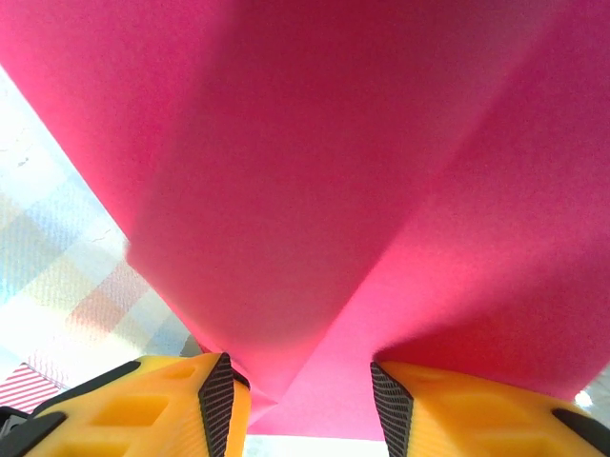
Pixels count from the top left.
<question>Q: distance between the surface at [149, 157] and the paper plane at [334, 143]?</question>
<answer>3.8 cm</answer>
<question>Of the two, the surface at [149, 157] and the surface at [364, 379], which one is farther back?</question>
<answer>the surface at [364, 379]</answer>
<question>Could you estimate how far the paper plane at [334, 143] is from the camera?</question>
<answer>4.9 cm</answer>
